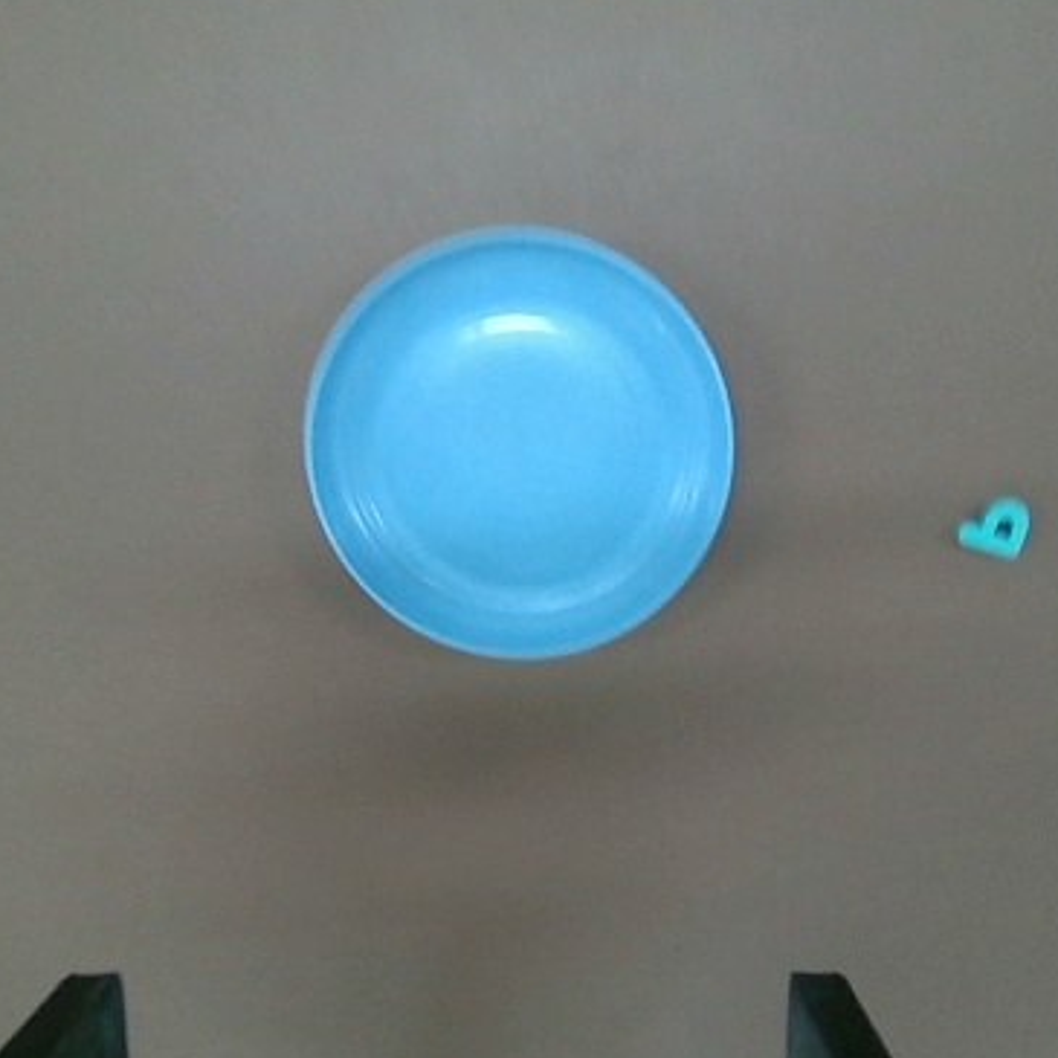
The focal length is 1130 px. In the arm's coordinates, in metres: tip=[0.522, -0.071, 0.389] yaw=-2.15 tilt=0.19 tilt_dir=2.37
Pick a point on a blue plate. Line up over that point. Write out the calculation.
Blue plate: at (523, 442)
Going straight down, the gripper lands at: (538, 481)
Offset right in the image ≈ -0.008 m
Offset up in the image ≈ 0.019 m
Image right, in the arm's axes = (cos(yaw), sin(yaw)) = (cos(-2.15), sin(-2.15)) = (-0.547, -0.837)
Image up, in the arm's axes = (-sin(yaw), cos(yaw)) = (0.837, -0.547)
Move = offset right × image right + offset up × image up = -0.008 × (-0.547, -0.837) + 0.019 × (0.837, -0.547) = (0.020, -0.004) m
Goal = tip + move = (0.522, -0.071) + (0.020, -0.004) = (0.542, -0.075) m
Distance to move = √(0.020² + (-0.004)²) = 0.02040 m
Already lined up (within 0.02 m)? 0.02040 ≥ 0.02, so no
